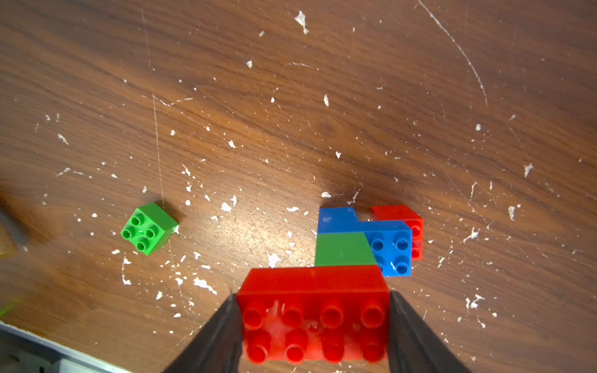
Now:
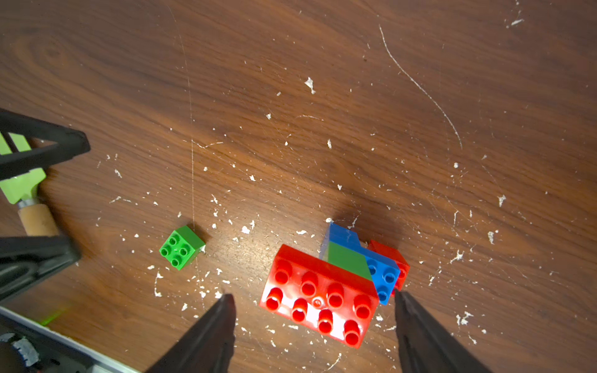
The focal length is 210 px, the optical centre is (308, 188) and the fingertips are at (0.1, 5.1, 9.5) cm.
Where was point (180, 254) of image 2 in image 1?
[147, 236]
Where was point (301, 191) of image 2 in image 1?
[292, 160]
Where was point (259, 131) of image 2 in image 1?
[238, 83]
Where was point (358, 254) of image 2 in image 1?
[359, 233]
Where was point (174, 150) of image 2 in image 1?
[132, 109]
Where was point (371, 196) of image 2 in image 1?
[375, 165]
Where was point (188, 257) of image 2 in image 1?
[157, 240]
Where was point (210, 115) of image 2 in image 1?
[174, 62]
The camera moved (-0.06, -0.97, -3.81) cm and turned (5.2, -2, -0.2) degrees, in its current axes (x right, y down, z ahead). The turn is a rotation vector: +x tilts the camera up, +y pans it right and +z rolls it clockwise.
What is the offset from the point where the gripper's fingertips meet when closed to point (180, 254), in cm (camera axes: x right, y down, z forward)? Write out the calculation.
In image 1: (147, 236)
Lens distortion: small
With the camera's turn undone = (147, 236) rotated by (-5.2, 2, 0.2) degrees = (154, 254)
Shift in x = 154 − 180 = -26 px
Pixels from centre = 154 − 308 = -154 px
Depth = (focal length × move right − pixels from centre × move ahead) ÷ shift = (210 × (-0.06) − (-154) × (-3.81)) ÷ (-26) = (-12.6 − 586.74) ÷ (-26) = -599.34 ÷ (-26) = 23.1 cm
Right of the camera ≈ -14.1 cm
Down from the camera ≈ 6.8 cm
From the fingertips = (right, down, depth) − fingertips = (-14.1, 6.8, 23.1) − (0.1, 5.1, 9.5) = (-14.2, 1.7, 13.6) cm
Between the fingers? no
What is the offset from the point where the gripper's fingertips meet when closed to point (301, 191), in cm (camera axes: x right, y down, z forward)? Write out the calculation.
In image 1: (292, 160)
Lens distortion: small, but non-square pixels can throw off triangulation
Depth by eye ≈ 23.1 cm
Right of the camera = (x − centre x) × depth ÷ focal length = (301 − 308) × 23.1 ÷ 210 = -0.8 cm
Down from the camera = (y − centre y) × depth ÷ focal length = (191 − 188) × 23.1 ÷ 210 = 0.3 cm
From the fingertips = (right, down, depth) − fingertips = (-0.8, 0.3, 23.1) − (0.1, 5.1, 9.5) = (-0.9, -4.8, 13.6) cm
Between the fingers? no
